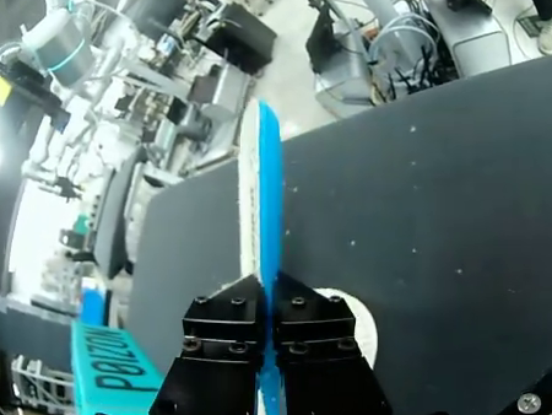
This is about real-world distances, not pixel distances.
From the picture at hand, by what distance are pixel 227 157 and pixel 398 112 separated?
1.789 metres

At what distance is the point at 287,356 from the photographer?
70mm

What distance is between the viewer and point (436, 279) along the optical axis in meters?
0.140

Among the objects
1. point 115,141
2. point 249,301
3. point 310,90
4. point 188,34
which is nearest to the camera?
point 249,301

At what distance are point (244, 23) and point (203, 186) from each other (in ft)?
6.282

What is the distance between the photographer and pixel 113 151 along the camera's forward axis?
4128 mm

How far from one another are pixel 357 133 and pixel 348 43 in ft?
2.862

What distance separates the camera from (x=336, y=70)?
2.831 feet

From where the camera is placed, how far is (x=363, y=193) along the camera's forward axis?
200mm

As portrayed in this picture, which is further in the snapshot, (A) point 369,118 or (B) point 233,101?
(B) point 233,101

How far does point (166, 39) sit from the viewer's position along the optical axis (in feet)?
5.694

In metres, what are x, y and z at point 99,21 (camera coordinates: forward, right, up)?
(3.161, -3.425, 3.509)

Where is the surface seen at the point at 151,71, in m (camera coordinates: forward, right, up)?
(1.682, -0.990, 1.057)

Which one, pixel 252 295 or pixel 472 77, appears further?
pixel 472 77

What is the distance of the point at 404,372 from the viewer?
132mm

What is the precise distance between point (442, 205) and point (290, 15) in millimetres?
2510

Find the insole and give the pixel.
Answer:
[263, 189]

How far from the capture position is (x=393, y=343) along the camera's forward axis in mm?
146
